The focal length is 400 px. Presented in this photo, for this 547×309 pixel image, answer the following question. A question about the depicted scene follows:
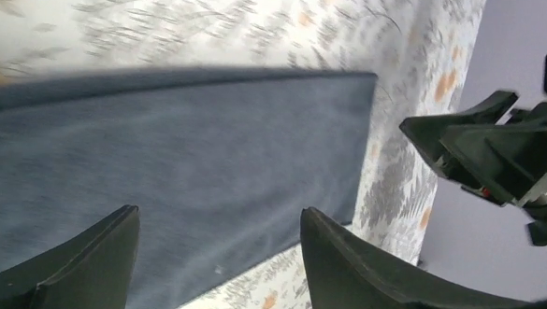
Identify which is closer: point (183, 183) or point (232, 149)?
point (183, 183)

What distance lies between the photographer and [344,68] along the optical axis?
1.195 ft

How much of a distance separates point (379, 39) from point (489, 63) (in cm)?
38.1

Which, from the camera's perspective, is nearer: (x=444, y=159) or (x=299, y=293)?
(x=444, y=159)

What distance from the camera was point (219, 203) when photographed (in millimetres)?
271

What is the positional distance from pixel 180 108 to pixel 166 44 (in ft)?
0.118

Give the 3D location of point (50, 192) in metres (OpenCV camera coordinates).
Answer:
(-0.103, 0.018, 0.174)

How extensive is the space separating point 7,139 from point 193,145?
103 mm

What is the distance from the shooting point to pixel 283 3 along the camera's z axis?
10.81 inches

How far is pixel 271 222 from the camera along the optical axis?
0.325 meters

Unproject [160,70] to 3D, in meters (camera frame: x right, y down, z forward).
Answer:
(-0.060, -0.044, 0.207)

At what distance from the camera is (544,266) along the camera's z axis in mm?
708

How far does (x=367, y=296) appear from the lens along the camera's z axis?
0.273 ft

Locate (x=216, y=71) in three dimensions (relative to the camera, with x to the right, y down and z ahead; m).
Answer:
(-0.035, -0.050, 0.240)

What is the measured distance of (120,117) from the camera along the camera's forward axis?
19.3 cm

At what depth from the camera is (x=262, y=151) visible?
0.963 ft

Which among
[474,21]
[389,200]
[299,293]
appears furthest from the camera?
[474,21]

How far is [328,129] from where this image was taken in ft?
1.180

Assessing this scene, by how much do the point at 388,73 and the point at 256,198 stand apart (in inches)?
8.89

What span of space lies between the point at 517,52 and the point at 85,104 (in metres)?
0.689

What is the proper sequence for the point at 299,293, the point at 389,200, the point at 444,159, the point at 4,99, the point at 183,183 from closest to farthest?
the point at 4,99 < the point at 183,183 < the point at 444,159 < the point at 299,293 < the point at 389,200

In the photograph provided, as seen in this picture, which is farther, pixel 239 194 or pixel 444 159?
pixel 444 159

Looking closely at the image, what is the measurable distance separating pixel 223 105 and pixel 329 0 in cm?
13.5
